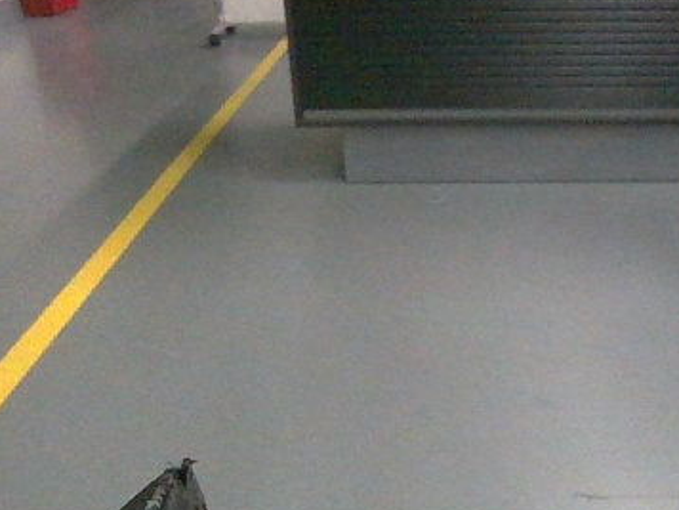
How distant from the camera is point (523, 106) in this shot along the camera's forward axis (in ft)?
5.397

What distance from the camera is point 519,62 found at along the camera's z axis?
5.286 feet

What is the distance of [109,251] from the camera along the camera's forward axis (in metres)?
1.691

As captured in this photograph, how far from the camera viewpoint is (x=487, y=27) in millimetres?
1591

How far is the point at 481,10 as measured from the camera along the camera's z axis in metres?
1.581

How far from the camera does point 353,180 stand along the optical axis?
189.1 cm

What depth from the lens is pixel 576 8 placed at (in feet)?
5.106
